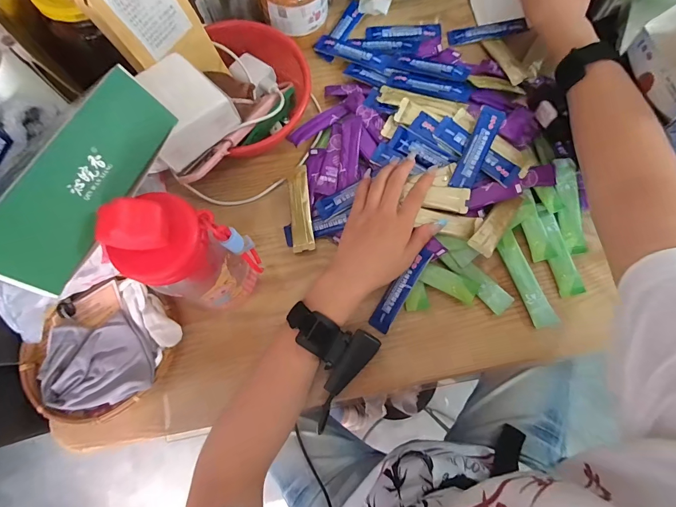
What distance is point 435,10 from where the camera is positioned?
51.0 centimetres

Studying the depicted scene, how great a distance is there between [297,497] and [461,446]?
0.871 ft

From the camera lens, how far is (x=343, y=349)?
345 mm

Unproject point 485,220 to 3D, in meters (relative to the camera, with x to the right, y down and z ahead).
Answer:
(0.168, -0.038, 0.385)

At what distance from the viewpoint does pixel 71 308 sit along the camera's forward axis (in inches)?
14.71

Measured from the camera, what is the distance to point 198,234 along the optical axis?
0.812 feet

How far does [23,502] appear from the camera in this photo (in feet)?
3.356

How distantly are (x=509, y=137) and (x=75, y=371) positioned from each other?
0.531 meters

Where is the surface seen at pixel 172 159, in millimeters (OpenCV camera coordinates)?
(-165, -94, 338)

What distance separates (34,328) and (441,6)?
0.650 meters

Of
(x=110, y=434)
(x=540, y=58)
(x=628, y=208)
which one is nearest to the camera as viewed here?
(x=628, y=208)

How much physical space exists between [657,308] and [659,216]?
0.092 metres

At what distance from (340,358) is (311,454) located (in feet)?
0.976

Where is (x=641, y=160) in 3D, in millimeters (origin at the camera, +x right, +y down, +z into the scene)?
(255, -78, 285)

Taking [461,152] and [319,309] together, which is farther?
[461,152]

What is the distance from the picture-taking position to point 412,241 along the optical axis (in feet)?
1.184

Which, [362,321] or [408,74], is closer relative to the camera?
[362,321]

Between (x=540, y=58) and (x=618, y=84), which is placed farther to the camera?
(x=540, y=58)

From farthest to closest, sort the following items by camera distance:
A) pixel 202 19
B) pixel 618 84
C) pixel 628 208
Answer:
pixel 202 19, pixel 618 84, pixel 628 208

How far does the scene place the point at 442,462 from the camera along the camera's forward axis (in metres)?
0.462

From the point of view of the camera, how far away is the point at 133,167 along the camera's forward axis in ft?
0.788

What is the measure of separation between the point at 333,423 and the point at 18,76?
623 mm

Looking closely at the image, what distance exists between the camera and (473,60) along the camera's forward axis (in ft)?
1.556
